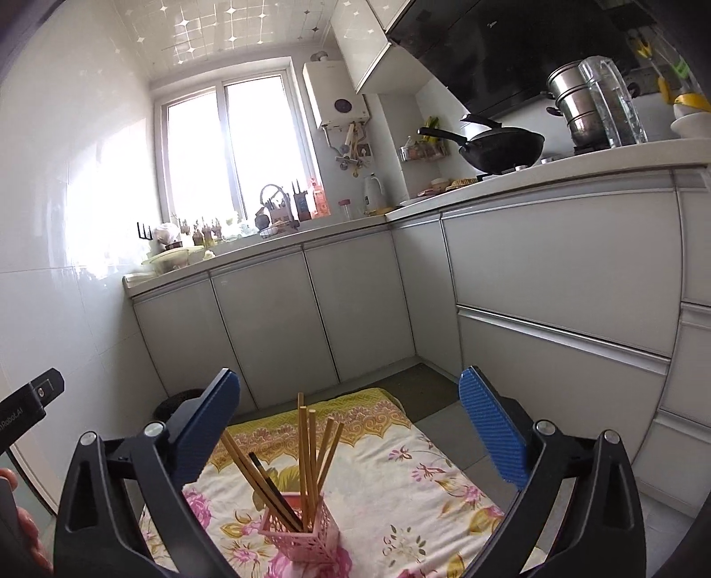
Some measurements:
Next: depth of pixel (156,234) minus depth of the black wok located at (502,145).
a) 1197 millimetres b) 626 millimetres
b)
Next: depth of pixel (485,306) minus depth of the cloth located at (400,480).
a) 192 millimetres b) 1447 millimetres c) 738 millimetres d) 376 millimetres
d)
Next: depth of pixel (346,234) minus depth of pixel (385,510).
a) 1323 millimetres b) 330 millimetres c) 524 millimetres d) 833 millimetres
d)
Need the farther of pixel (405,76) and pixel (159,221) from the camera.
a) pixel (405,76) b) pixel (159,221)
b)
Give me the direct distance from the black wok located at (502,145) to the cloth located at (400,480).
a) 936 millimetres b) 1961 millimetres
a)
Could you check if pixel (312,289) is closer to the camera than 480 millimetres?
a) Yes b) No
b)
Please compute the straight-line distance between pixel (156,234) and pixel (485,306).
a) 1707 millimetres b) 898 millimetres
a)
